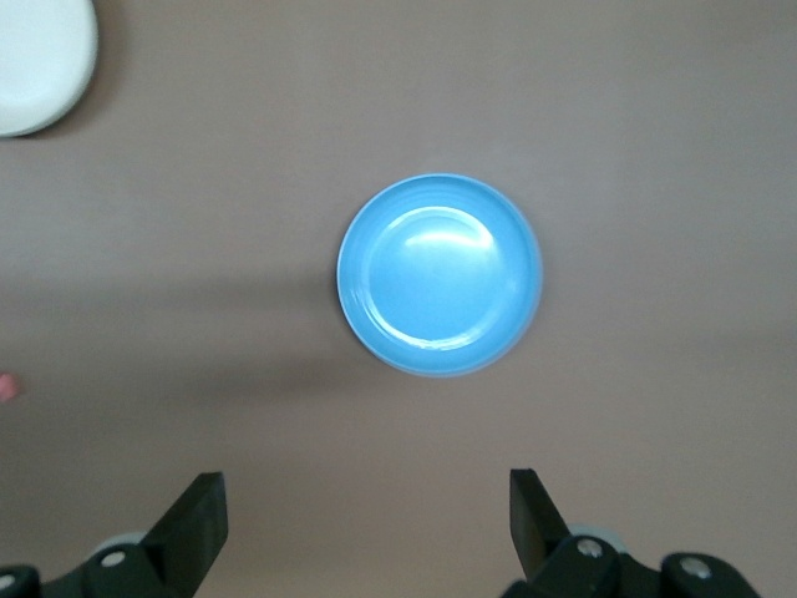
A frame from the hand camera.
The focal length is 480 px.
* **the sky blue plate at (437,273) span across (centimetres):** 20.1
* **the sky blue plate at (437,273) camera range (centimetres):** 49.0
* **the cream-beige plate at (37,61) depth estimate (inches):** 18.0
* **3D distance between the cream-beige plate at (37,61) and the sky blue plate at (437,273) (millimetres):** 434
